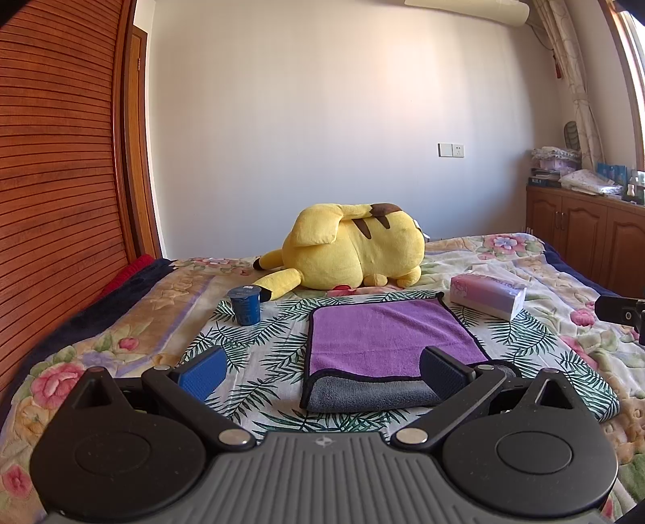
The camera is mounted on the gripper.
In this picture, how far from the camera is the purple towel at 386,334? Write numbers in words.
forty-nine centimetres

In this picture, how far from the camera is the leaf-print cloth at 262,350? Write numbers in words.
forty-eight centimetres

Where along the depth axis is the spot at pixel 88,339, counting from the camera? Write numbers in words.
forty-four centimetres

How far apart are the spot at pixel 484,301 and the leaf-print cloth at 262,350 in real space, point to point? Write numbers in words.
forty-three centimetres

